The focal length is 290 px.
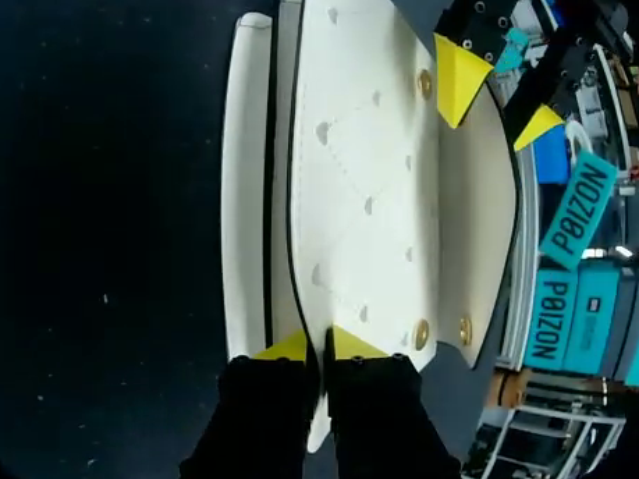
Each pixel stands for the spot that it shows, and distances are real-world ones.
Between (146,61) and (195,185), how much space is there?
0.201ft

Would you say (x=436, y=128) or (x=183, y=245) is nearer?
(x=183, y=245)

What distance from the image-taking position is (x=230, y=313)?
127mm

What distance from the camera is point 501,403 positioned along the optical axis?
2.525 feet

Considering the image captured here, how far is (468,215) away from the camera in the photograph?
0.150 metres

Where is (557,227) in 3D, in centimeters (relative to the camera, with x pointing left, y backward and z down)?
(-71.9, -67.9, -2.0)

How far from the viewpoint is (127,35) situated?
0.085 m

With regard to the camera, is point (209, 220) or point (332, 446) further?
point (332, 446)

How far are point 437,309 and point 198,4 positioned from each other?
228 millimetres

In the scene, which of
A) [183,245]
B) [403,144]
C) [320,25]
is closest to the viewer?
[320,25]

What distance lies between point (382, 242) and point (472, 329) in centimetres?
8.1

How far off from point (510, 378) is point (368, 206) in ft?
3.384

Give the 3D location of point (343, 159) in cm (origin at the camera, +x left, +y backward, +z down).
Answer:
(-0.9, -10.8, -3.0)

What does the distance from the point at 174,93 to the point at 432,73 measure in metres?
0.151

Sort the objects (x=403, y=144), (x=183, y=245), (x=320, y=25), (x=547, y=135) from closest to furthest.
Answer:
1. (x=320, y=25)
2. (x=183, y=245)
3. (x=403, y=144)
4. (x=547, y=135)

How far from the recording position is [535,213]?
0.731 metres

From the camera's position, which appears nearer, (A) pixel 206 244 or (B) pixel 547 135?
(A) pixel 206 244

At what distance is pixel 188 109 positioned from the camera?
0.110 meters

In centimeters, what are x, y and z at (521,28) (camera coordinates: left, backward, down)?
(-196.1, -177.9, -197.9)

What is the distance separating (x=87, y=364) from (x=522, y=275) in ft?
3.329

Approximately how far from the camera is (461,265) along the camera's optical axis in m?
0.158

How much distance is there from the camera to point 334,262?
0.363ft

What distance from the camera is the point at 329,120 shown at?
0.327 ft
